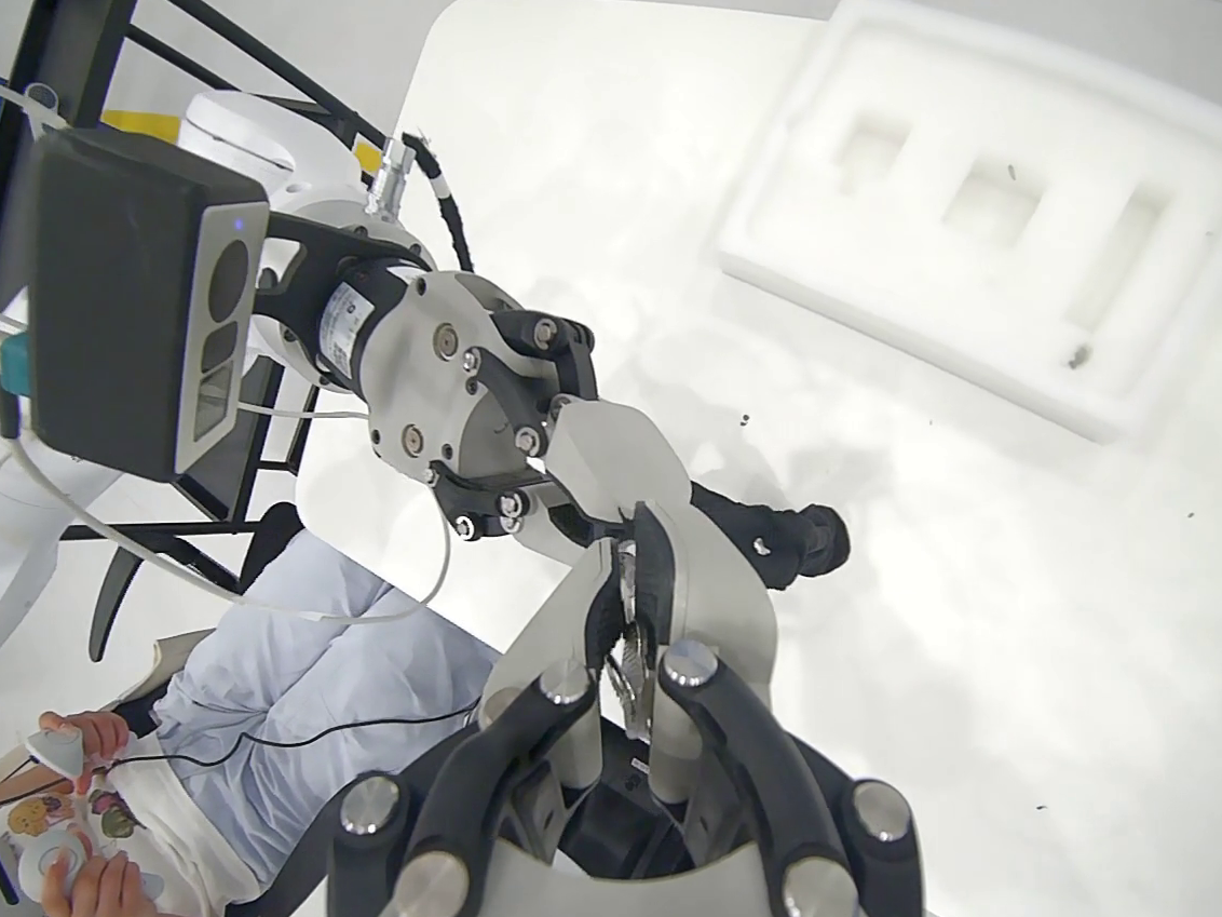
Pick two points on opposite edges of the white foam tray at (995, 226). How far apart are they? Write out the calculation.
True size ≈ 21.0 cm
Opposite edges: (931, 361), (1072, 51)
Apparent size = √((1072 − 931)² + (361 − 51)²) = 341 px
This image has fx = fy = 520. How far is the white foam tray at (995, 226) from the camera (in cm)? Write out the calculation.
Distance = focal length × true size ÷ apparent size = 520 × 21.0 ÷ 341 = 32.0 cm
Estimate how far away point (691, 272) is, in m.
0.424
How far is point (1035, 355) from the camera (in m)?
0.315
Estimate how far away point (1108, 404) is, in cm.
29.9
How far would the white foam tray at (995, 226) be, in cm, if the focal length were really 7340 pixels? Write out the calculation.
Distance = focal length × true size ÷ apparent size = 7340 × 21.0 ÷ 341 = 452.0 cm
